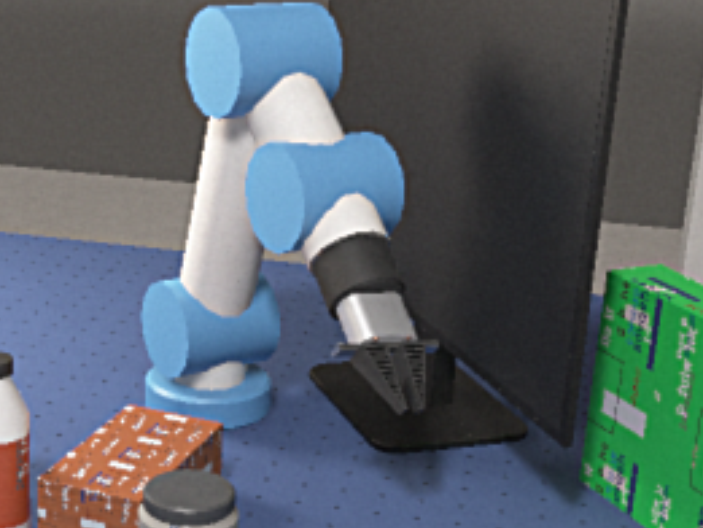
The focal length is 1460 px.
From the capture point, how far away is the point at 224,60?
1.27m

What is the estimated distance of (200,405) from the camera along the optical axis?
1.42m

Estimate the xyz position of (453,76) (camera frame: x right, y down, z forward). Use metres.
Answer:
(0.095, -0.176, 1.390)

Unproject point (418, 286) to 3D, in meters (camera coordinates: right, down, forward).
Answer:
(0.068, 0.023, 1.490)

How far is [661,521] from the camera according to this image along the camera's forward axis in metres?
1.28

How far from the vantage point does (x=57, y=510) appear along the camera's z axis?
1169 mm

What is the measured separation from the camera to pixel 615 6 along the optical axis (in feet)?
3.69

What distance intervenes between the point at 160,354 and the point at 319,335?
0.31 m

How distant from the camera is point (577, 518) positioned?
131.0 cm

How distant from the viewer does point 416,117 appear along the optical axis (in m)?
1.48

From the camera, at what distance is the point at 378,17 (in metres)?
1.55

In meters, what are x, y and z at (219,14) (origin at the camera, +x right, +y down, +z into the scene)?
(-0.115, -0.216, 1.266)

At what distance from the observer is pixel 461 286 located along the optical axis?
4.583 feet
